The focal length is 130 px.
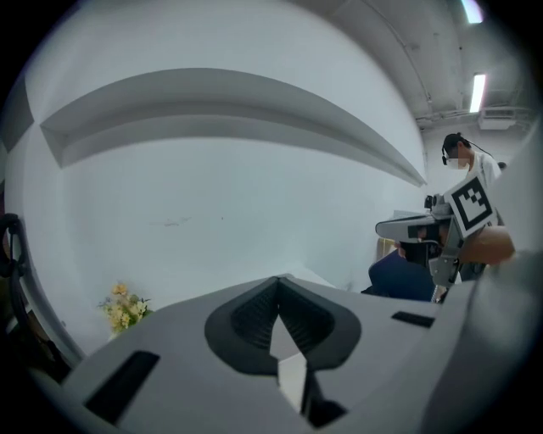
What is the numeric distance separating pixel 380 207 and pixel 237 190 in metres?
1.16

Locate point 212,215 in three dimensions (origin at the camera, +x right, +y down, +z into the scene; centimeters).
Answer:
(-20.5, -0.3, 41.0)

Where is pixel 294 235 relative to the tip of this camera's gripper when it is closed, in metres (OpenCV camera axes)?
(0.088, 0.029, 0.447)

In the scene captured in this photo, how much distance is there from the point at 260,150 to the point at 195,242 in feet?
1.33

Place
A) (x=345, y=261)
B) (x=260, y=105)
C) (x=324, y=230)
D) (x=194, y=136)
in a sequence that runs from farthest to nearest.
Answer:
(x=345, y=261) > (x=324, y=230) > (x=260, y=105) > (x=194, y=136)

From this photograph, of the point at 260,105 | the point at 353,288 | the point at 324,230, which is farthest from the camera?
the point at 353,288

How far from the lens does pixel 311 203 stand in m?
0.58

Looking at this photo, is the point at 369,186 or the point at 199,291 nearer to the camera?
the point at 199,291

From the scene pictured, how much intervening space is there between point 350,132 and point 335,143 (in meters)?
0.14

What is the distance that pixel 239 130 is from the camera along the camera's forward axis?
1.338ft

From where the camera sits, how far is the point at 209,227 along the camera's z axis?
1.344 ft

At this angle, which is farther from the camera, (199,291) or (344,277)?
(344,277)

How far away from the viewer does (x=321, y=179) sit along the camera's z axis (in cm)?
58.8

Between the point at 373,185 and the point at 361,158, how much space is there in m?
0.25

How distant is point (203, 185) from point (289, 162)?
346 millimetres

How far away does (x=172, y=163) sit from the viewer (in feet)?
1.09

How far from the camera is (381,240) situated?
928 millimetres

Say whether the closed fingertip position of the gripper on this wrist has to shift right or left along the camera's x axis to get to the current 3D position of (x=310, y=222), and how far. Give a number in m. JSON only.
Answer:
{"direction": "right", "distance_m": 0.170}

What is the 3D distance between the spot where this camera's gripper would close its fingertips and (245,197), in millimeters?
377

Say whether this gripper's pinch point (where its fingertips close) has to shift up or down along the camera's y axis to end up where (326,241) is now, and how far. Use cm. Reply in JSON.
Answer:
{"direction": "down", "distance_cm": 7.7}

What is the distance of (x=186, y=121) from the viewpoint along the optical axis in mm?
327

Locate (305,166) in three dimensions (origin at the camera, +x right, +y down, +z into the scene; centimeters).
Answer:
(14.2, -22.5, 54.1)

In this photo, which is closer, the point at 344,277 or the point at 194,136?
the point at 194,136

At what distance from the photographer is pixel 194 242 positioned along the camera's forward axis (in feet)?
1.29

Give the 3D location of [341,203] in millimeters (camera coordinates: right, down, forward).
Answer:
(386, -73, 670)

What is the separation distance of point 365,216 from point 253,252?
0.82 m

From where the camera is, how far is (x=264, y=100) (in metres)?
0.38
